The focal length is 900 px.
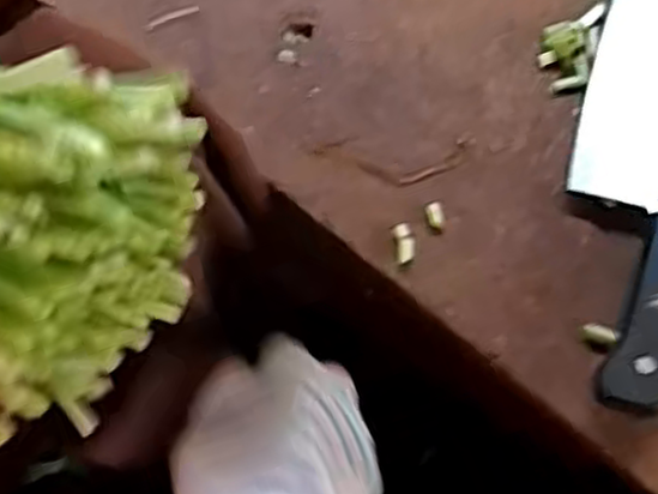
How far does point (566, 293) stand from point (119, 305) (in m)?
0.22

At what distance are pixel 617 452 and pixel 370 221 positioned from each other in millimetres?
161

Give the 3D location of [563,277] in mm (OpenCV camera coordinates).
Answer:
(115, 15, 436)

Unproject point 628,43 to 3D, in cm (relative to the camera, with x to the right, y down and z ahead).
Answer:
(16.1, -10.9, 48.1)

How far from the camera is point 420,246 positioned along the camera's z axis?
44.7 centimetres

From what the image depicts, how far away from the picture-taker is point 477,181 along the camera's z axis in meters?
0.46

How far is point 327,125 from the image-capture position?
0.47 m

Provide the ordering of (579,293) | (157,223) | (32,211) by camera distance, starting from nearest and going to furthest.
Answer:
(32,211), (157,223), (579,293)

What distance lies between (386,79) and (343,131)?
0.140ft

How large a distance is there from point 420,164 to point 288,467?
18.9 cm

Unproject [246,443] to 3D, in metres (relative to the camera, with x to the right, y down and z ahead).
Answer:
(-0.032, 0.076, 0.352)

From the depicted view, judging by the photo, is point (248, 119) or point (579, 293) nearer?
point (579, 293)

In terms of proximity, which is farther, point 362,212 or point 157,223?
point 362,212

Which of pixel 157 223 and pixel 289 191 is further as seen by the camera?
pixel 289 191

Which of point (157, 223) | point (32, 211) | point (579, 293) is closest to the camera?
point (32, 211)

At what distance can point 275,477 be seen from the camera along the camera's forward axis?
0.34m

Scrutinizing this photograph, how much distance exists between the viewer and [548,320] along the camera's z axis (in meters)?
0.43

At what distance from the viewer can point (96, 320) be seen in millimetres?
306

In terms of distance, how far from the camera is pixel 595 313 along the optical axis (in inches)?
16.74

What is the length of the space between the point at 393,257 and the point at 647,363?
130 mm

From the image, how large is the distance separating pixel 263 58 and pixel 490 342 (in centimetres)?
20.3

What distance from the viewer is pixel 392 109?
1.579 feet

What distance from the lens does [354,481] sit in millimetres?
364
